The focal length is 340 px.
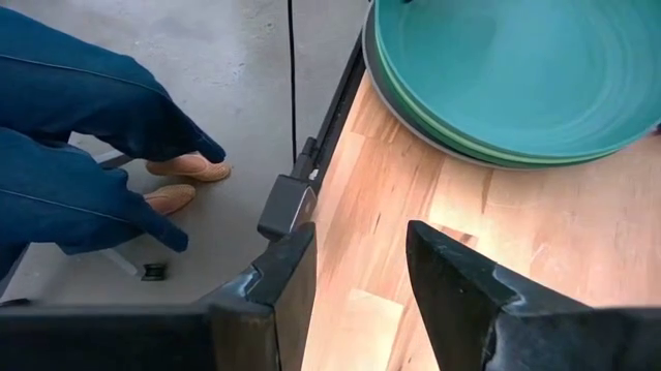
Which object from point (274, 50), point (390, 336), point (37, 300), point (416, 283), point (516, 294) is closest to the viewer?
point (516, 294)

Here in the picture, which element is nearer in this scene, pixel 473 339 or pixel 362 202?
pixel 473 339

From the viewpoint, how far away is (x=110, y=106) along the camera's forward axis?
580 millimetres

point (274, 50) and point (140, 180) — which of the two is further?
point (274, 50)

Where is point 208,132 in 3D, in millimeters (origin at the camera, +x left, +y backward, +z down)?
(407, -1115, -176)

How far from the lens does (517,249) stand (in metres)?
0.28

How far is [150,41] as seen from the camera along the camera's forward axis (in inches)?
49.29

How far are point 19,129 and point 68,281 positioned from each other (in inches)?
24.41

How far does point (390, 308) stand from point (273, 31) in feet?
3.96

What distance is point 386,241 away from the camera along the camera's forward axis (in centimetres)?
28.2

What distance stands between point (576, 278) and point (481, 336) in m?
0.27

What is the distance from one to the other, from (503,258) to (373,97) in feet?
0.60

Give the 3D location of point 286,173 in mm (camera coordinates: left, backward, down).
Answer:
(139, -1053, -39)

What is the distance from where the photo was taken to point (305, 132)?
3.562 feet

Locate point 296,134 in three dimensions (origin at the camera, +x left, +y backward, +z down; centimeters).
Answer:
(11.1, -108.8, -16.5)

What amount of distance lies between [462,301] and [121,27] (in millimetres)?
1599

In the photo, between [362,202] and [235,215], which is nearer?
[362,202]

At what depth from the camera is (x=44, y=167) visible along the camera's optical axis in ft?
1.70

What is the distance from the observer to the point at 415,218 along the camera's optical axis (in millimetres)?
287

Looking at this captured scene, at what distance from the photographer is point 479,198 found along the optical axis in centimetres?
29.0

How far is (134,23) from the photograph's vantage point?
1.28m

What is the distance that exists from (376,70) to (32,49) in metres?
0.57

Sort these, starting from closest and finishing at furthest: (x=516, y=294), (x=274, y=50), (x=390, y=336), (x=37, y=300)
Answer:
(x=516, y=294) → (x=390, y=336) → (x=37, y=300) → (x=274, y=50)
